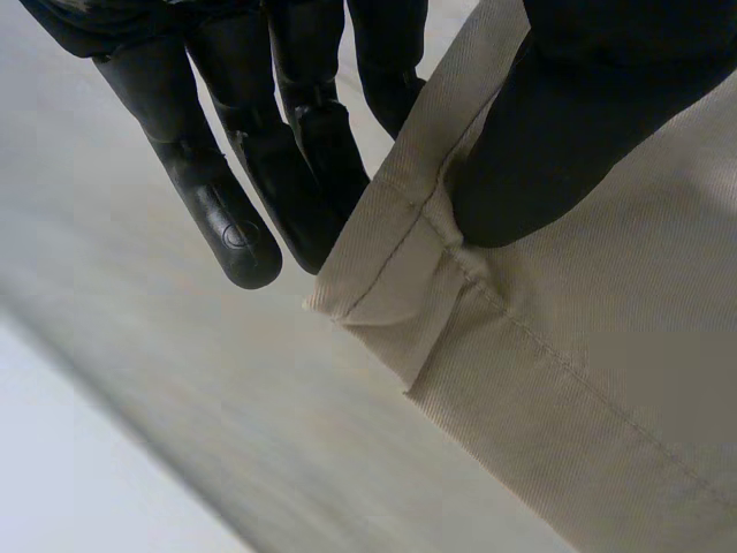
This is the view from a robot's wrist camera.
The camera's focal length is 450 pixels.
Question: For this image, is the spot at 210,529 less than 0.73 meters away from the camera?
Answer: yes

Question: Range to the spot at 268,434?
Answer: about 0.581 meters

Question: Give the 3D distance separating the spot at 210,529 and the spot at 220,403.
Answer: about 0.159 meters

